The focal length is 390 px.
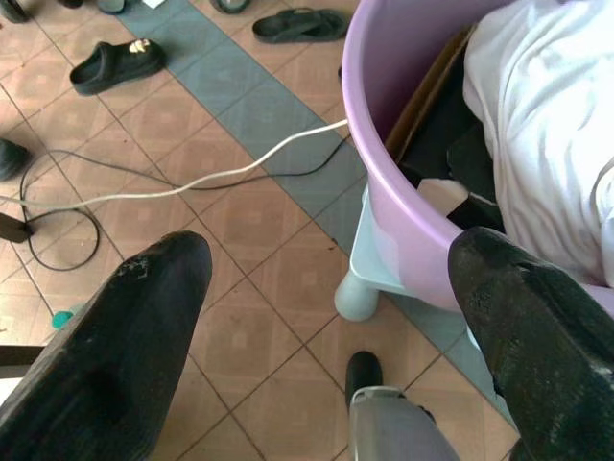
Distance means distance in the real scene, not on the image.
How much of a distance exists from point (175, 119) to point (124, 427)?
1.047m

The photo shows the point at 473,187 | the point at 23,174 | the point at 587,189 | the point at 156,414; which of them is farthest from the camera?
the point at 23,174

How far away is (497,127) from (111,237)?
0.876 m

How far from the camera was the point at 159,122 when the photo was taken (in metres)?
1.009

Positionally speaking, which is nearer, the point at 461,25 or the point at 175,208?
the point at 461,25

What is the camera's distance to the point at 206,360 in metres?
0.824

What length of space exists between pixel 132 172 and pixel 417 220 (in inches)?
36.02

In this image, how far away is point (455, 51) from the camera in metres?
0.384

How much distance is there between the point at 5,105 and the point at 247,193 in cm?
75.7

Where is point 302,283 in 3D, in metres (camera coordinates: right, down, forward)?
(-0.017, 0.118, 0.851)

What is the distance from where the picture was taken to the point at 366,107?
0.257 m

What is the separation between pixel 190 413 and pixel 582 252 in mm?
768

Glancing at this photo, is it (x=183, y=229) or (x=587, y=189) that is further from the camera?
(x=183, y=229)

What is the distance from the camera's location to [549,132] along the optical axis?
0.947 ft

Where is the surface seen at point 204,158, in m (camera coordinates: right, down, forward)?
(-0.262, -0.175, 0.966)

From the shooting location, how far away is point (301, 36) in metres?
1.022

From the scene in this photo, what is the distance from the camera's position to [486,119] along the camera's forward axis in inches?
13.00

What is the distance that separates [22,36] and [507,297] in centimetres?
151.2

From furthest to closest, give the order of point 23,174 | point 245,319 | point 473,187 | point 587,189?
point 23,174
point 245,319
point 473,187
point 587,189

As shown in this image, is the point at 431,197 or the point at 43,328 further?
the point at 43,328

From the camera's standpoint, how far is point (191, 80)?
1039mm

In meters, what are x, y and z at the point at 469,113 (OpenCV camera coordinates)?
(0.150, -0.109, 0.367)

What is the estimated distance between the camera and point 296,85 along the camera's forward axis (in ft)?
3.259
